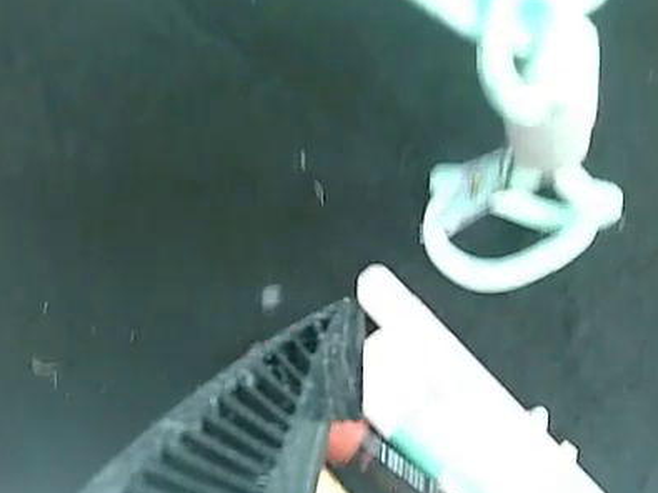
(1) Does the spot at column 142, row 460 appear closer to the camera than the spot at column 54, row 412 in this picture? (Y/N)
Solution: Y
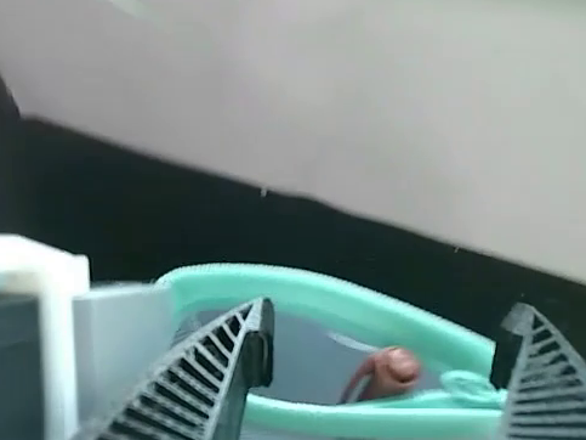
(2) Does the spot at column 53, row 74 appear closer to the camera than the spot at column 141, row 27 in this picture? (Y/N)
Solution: N
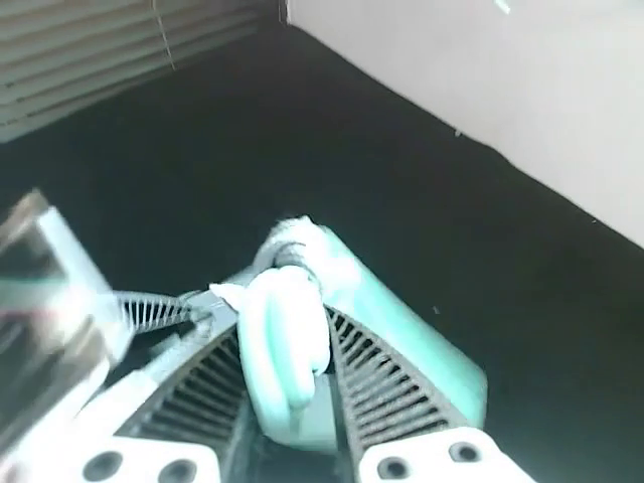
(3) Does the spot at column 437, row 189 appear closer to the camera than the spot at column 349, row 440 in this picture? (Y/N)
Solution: N
